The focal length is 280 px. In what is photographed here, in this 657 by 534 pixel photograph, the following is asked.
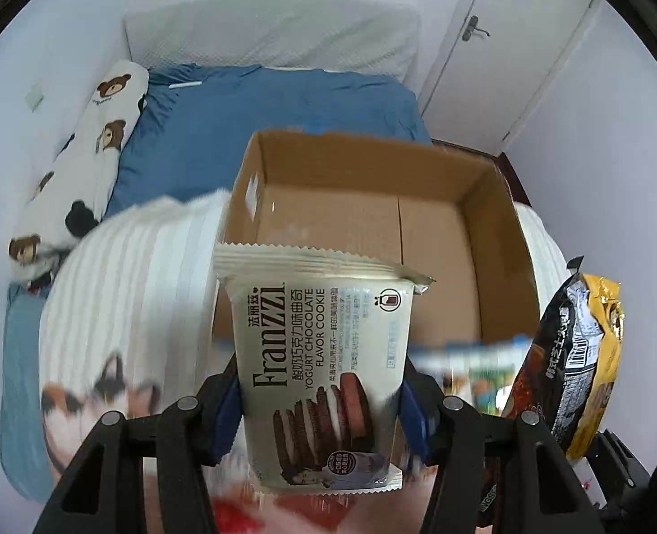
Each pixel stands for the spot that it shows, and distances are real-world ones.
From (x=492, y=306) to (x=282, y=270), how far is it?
1.031 feet

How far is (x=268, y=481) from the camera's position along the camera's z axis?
0.285 feet

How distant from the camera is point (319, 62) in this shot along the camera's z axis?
1.096m

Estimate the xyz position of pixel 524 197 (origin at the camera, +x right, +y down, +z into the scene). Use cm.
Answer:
(140.7, -50.9, 159.4)

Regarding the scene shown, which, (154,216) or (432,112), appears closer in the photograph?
(154,216)

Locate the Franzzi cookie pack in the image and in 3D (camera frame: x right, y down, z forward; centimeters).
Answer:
[320,378], at (-0.2, 3.8, 8.9)

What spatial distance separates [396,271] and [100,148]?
1.039 m

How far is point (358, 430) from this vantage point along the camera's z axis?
8.7cm

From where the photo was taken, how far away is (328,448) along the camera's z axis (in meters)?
0.085

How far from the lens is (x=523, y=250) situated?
0.261m

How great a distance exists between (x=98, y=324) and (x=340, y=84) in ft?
4.267

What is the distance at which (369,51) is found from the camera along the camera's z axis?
3.402 feet

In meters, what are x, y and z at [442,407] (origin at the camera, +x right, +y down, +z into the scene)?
(0.036, 0.044, 0.075)

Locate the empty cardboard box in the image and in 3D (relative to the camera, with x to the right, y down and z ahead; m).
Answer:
[503, 240], at (0.218, -0.034, 0.296)

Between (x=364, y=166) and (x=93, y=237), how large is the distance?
0.431 m

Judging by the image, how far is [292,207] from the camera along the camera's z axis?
0.369m

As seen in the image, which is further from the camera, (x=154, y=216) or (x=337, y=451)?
(x=154, y=216)

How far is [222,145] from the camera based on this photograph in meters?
0.836

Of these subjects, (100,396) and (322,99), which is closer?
(100,396)
